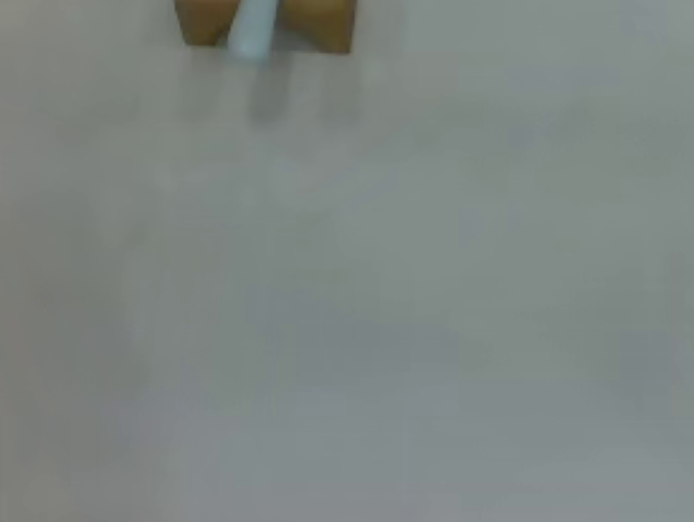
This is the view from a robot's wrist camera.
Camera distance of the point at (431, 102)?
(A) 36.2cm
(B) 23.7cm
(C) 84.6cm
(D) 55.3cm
D
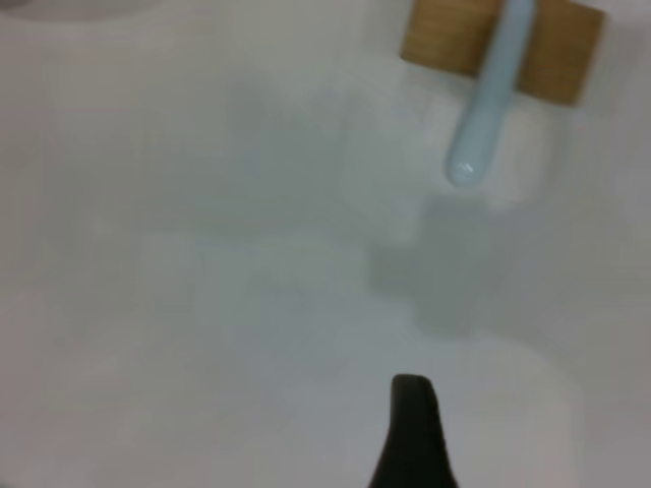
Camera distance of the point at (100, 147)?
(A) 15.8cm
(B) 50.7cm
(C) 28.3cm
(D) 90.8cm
C
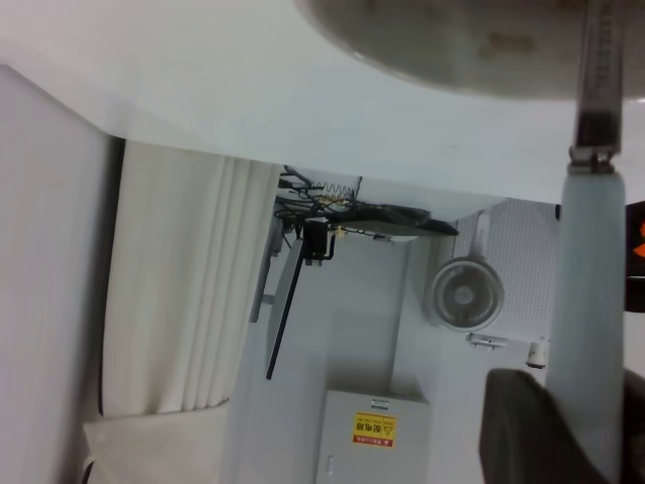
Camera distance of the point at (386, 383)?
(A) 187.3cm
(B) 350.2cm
B
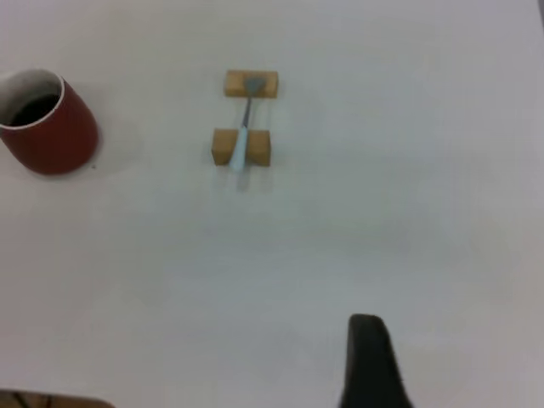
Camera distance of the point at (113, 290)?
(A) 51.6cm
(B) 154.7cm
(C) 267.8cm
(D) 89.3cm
A
